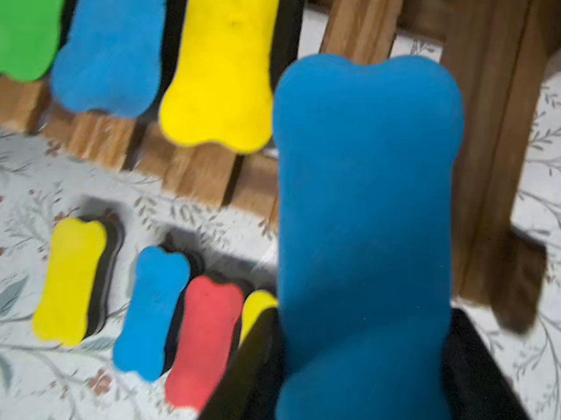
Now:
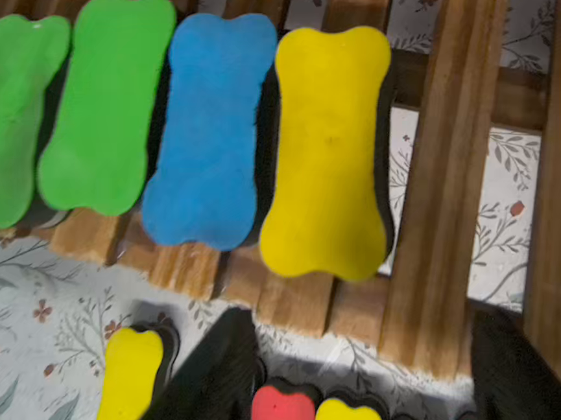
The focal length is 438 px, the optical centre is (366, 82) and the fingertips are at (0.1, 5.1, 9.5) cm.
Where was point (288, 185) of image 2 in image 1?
[190, 62]
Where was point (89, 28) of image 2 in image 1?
out of view
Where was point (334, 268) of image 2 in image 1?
[227, 139]
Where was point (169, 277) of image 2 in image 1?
[84, 147]
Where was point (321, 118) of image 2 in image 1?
[227, 2]
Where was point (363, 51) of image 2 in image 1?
out of view
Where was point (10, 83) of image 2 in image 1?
out of view
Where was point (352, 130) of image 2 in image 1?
[255, 16]
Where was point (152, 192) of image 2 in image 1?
[62, 61]
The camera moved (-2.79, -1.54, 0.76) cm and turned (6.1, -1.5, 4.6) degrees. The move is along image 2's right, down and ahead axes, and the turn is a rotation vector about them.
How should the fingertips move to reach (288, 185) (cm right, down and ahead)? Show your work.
In image 1: (190, 62)
Lens distortion: small
Corrected for the turn = (190, 62) rotated by (-6.1, 1.5, -4.6) degrees = (204, 122)
Disparity in x = 204 − 288 = -84 px
Pixels from centre = 204 − 366 = -162 px
Depth = (focal length × move right − pixels from centre × move ahead) ÷ disparity = (438 × (-2.79) − (-162) × 0.76) ÷ (-84) = (-1222.02 − (-123.12)) ÷ (-84) = -1098.9 ÷ (-84) = 13.1 cm
Right of the camera ≈ -2.3 cm
Down from the camera ≈ 2.9 cm
From the fingertips = (right, down, depth) − fingertips = (-2.3, 2.9, 13.1) − (0.1, 5.1, 9.5) = (-2.4, -2.2, 3.6) cm
Would closing now pinch that exact spot? no
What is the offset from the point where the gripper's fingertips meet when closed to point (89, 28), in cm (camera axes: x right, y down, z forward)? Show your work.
In image 1: out of view, so can't triangulate
Depth ≈ 15.8 cm
Right of the camera = (x − centre x) × depth ÷ focal length = (89 − 366) × 15.8 ÷ 438 = -10.0 cm
Down from the camera = (y − centre y) × depth ÷ focal length = (28 − 82) × 15.8 ÷ 438 = -1.9 cm
From the fingertips = (right, down, depth) − fingertips = (-10.0, -1.9, 15.8) − (0.1, 5.1, 9.5) = (-10.1, -7.0, 6.3) cm
Would closing now pinch that exact spot? no
